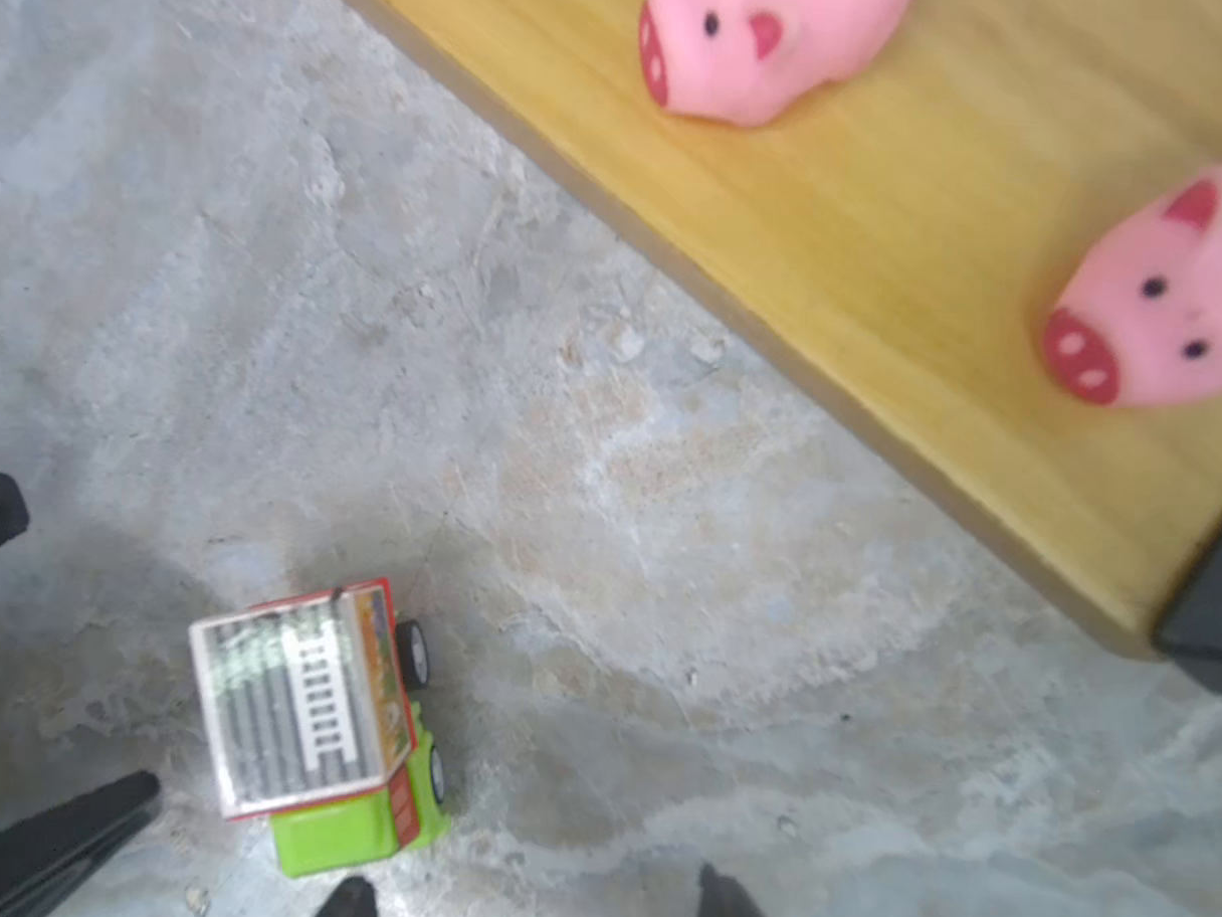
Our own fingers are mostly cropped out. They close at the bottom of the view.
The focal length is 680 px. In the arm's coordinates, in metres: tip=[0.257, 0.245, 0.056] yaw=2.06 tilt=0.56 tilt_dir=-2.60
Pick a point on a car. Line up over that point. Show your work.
Car: at (313, 731)
Going straight down, the gripper lands at: (537, 814)
Gap right in the picture ~ -0.033 m
Gap up in the picture ~ 0.022 m
Picture right, in the arm's axes = (cos(yaw), sin(yaw)) = (cos(2.06), sin(2.06)) = (-0.470, 0.883)
Picture up, in the arm's axes = (-sin(yaw), cos(yaw)) = (-0.883, -0.470)
Move = gap right * picture right + gap up * picture up = -0.033 * (-0.470, 0.883) + 0.022 * (-0.883, -0.470) = (-0.004, -0.039) m
Target = tip + move = (0.257, 0.245) + (-0.004, -0.039) = (0.253, 0.206) m
Length of the move = sqrt((-0.004)**2 + (-0.039)**2) = 0.039 m
Lined up before the move (within 0.02 m)? 0.039 >= 0.02, so no
